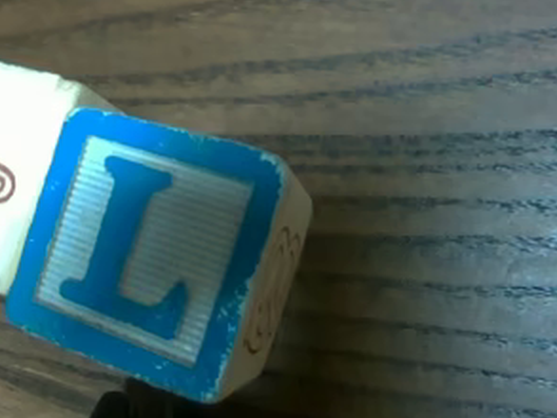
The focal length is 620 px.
[request] How far does the camera sit from the point at (109,190)? No need to be exact.
[reply] Estimated at 74 millimeters.
[request] How far is the point at (392,342) from where the picture was taken? No need to be exact.
[reply] 96 millimeters or so.
[request] Is the point at (96,322) at a shallower depth than the point at (468,69)?
[reply] Yes
[request] Can you tell me whether the point at (249,181) or the point at (343,232) is closer to the camera?
[reply] Should be the point at (249,181).
[request] What is the distance between the camera and the point at (307,6)? No need to be exact.
[reply] I'd say 106 millimeters.
